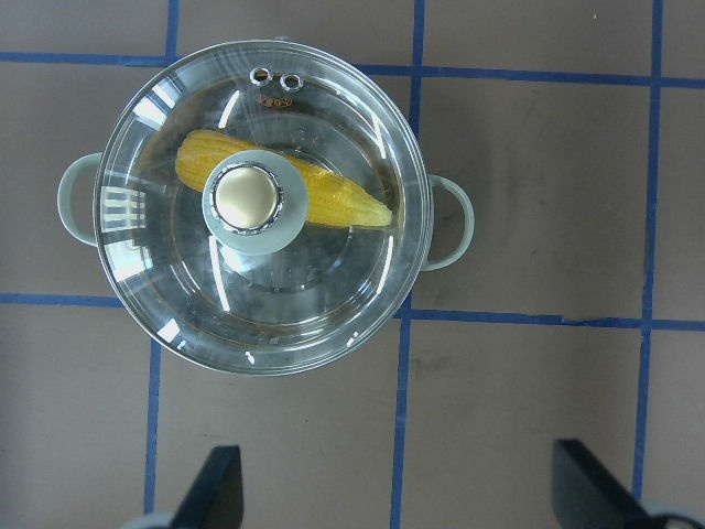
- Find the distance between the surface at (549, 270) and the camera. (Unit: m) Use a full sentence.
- Along the camera's viewing axis, the surface at (549, 270) is 0.499m out.
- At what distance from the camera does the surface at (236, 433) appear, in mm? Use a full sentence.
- From the viewpoint of this photo, the surface at (236, 433) is 501mm away.
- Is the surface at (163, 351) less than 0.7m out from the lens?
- yes
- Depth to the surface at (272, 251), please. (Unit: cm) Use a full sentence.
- Along the camera's viewing axis, the surface at (272, 251) is 32.3cm out.
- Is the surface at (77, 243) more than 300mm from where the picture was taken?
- yes
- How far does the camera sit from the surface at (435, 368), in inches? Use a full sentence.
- The distance from the camera to the surface at (435, 368) is 19.7in.
